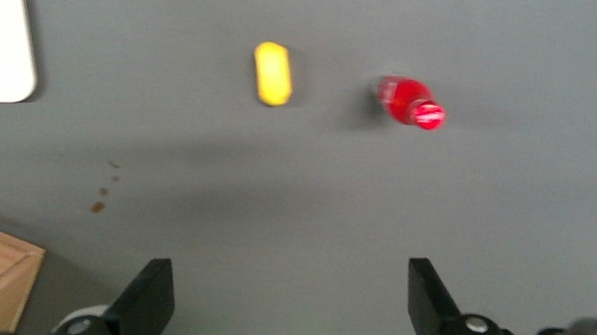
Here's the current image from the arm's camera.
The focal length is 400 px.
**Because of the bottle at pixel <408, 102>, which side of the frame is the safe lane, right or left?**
left

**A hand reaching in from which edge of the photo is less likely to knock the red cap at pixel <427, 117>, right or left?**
left

